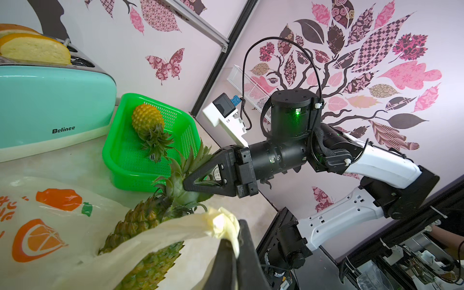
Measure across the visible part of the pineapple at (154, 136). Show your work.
Actual size ≈ 20.4 cm
Edges: (139, 105), (165, 158)
Size in the image = √((165 - 139)² + (158 - 105)²) = 59 px
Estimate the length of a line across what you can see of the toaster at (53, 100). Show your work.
Actual size ≈ 18.5 cm
Edges: (47, 63), (62, 147)
Size in the image = √((62 - 47)² + (147 - 63)²) = 85 px
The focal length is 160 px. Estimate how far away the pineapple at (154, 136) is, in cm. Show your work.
Depth = focal length · actual size / size in the image = 160 · 20.4 / 59 = 55.3 cm
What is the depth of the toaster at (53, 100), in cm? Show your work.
Depth = focal length · actual size / size in the image = 160 · 18.5 / 85 = 34.8 cm
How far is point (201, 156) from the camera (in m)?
0.26
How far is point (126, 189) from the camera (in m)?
0.41
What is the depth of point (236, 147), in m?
0.25
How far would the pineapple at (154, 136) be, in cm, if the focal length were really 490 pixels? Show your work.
Depth = focal length · actual size / size in the image = 490 · 20.4 / 59 = 169.4 cm
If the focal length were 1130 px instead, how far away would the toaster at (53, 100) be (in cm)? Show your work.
Depth = focal length · actual size / size in the image = 1130 · 18.5 / 85 = 245.9 cm
